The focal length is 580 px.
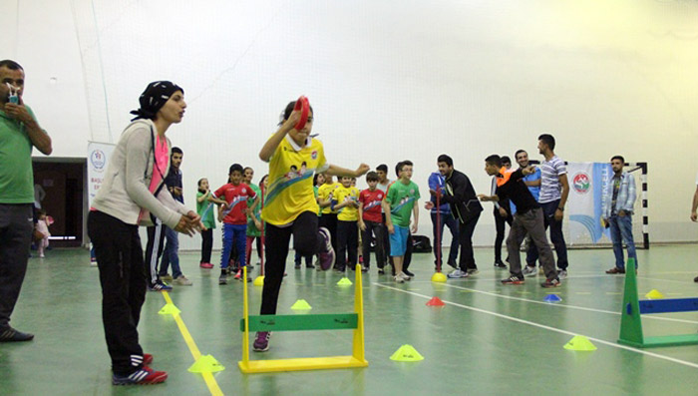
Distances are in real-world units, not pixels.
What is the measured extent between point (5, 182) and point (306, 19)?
44.5 feet

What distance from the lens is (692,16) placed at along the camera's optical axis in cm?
1977

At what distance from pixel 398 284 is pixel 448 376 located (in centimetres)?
498

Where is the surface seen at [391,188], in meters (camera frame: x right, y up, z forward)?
(0.64, 0.15, 8.80)

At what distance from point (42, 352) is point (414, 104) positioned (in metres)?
14.7

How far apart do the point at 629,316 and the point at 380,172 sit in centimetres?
627

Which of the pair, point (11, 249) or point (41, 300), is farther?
point (41, 300)

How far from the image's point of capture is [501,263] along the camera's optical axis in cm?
1138

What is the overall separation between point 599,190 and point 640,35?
6.58 metres

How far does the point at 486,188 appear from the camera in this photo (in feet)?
59.1

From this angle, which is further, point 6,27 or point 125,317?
point 6,27

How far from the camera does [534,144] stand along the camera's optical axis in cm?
1845

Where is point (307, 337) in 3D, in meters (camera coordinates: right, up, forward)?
(-0.33, -1.11, 4.61)

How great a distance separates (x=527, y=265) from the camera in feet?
31.8

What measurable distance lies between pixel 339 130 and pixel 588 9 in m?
9.50

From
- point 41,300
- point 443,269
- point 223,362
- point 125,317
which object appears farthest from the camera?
point 443,269

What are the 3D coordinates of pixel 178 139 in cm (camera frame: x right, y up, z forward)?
(-461, 160, 1573)

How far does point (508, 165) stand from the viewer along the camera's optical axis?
34.0 ft

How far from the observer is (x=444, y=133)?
703 inches

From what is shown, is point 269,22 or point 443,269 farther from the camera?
point 269,22

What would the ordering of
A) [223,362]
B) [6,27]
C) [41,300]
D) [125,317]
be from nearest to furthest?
[125,317] → [223,362] → [41,300] → [6,27]

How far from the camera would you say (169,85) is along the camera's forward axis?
341cm

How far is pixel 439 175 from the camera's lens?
426 inches
